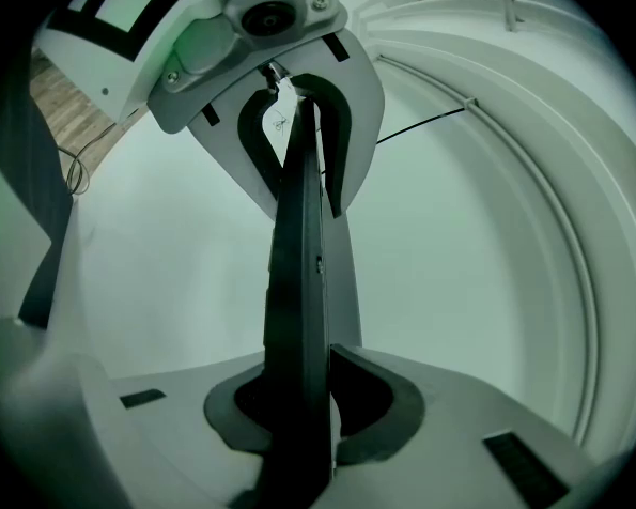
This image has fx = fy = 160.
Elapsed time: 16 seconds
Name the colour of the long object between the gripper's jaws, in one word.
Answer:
Black
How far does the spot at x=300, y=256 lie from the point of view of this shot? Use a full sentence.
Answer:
Measured from the camera, the spot at x=300, y=256 is 6.4cm away.
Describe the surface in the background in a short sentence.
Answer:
It is a smooth, pale surface with a curved rim, and some wood-look flooring shows at the upper left.
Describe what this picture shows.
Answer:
A wide-angle view shows a light grey gripper with dark-lined openings around a long, thin black object, above a smooth white surface.
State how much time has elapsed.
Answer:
16 seconds
